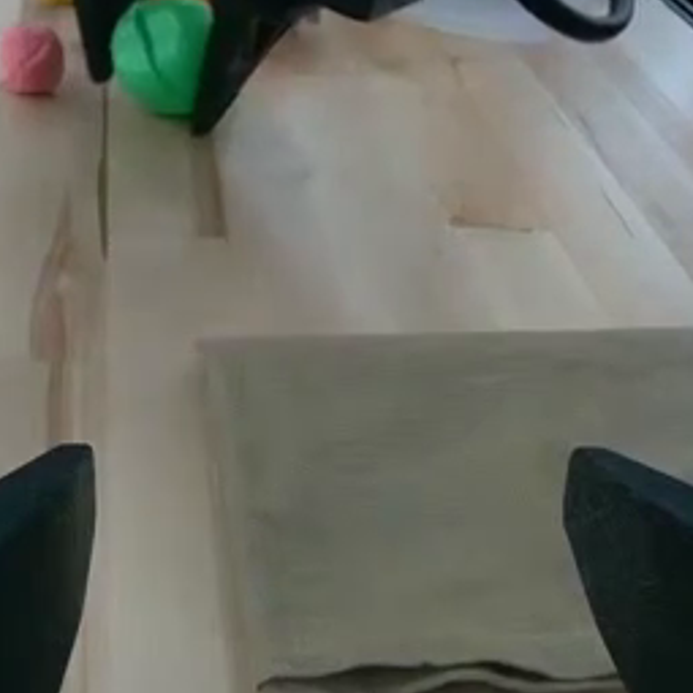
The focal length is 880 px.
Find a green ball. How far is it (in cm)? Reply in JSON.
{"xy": [158, 39], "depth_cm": 34.5}
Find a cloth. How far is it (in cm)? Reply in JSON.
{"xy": [395, 441], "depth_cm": 24.7}
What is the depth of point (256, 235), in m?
0.316
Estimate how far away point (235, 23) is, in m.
0.332
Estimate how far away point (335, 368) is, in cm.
26.6
